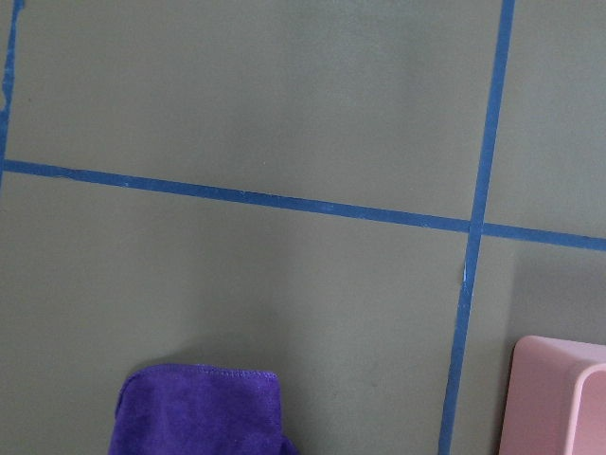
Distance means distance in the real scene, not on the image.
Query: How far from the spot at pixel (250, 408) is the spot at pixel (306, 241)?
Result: 13.7 centimetres
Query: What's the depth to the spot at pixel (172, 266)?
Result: 36.4 centimetres
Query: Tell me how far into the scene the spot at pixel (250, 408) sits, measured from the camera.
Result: 33.8 centimetres
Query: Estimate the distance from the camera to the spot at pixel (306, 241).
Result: 35.9 centimetres
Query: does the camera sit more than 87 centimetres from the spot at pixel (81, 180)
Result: No
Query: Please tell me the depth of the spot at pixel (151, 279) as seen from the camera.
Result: 36.4 centimetres
